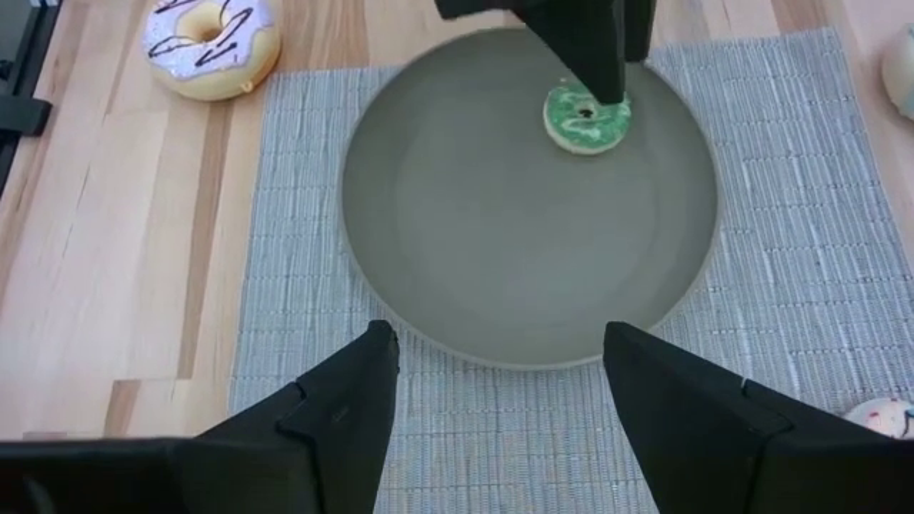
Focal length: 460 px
A person stands across from the camera looking straight at it. To that person, is the green-iced donut at [586, 123] on the right or left side of the small white donut at [893, 70]? -> right
Picture this frame reflected across its horizontal center line. On which side of the small white donut at [893, 70], left or right, does the green-iced donut at [586, 123] land? -> left
